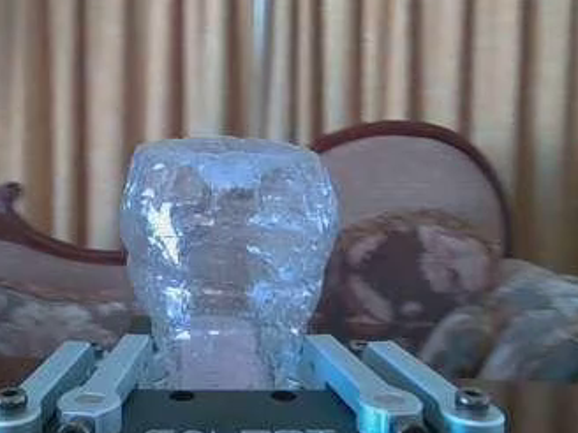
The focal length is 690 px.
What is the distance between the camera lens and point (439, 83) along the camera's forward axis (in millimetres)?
2458

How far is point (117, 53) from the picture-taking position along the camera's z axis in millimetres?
2337

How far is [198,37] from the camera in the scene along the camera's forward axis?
2343 mm

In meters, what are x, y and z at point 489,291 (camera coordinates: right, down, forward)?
(0.442, 0.165, 1.648)

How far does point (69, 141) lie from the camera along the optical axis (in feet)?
7.787

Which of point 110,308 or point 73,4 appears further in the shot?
point 73,4

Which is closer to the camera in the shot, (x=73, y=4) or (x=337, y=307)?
(x=337, y=307)

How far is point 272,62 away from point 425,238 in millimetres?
998

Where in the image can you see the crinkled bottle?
(229, 247)

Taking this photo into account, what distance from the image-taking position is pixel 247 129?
7.574 feet

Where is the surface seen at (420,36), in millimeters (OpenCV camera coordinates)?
(446, -625, 2434)

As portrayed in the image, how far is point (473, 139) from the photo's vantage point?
2451 millimetres

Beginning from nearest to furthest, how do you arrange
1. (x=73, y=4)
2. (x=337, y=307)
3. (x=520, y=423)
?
(x=520, y=423)
(x=337, y=307)
(x=73, y=4)

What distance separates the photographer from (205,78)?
7.716ft

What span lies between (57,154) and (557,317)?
1749mm

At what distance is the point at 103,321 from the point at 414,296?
0.732 meters

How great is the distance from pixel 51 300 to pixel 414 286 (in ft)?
2.856

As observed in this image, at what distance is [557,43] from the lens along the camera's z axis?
245.6 cm
